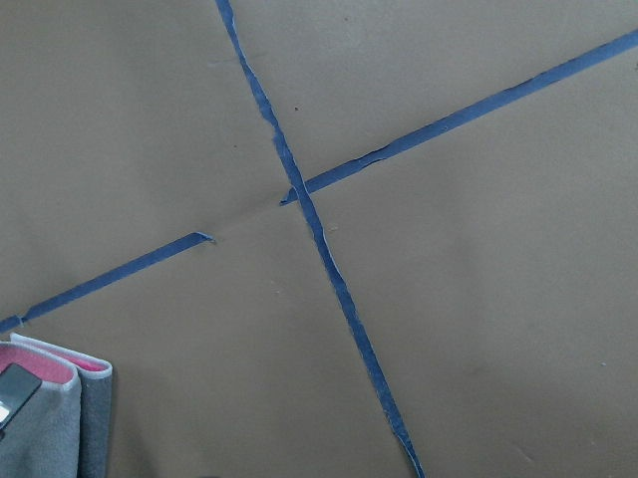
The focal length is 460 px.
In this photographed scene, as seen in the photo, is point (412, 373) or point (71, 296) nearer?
point (412, 373)

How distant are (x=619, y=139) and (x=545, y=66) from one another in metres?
0.071

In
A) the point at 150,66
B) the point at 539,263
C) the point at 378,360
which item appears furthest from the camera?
the point at 150,66

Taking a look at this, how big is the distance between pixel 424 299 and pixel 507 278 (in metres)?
0.060

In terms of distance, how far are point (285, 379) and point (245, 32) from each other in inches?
10.68

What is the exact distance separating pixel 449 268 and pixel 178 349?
222 mm

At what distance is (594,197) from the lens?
31.6 centimetres

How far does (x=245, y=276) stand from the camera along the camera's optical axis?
0.362 meters

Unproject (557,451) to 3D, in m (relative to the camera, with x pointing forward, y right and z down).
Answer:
(0.326, 0.169, 0.152)

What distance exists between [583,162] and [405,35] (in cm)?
15.4

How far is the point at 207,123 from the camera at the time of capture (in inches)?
14.28

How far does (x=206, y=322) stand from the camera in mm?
369

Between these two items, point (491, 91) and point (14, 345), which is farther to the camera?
point (14, 345)

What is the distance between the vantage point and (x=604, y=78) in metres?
0.312

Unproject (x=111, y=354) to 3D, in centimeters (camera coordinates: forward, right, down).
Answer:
(38.5, -17.5, 9.7)

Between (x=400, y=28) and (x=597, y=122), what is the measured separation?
0.499 ft

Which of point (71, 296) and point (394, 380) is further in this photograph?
point (71, 296)

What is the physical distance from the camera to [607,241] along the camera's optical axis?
0.316m

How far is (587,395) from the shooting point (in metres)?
0.321

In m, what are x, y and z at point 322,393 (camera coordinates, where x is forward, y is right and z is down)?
(0.355, 0.002, 0.120)

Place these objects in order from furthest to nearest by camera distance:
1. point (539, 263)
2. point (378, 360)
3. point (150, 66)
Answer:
point (150, 66) > point (378, 360) > point (539, 263)

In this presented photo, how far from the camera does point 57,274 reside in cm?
39.1

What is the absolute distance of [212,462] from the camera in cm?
37.2
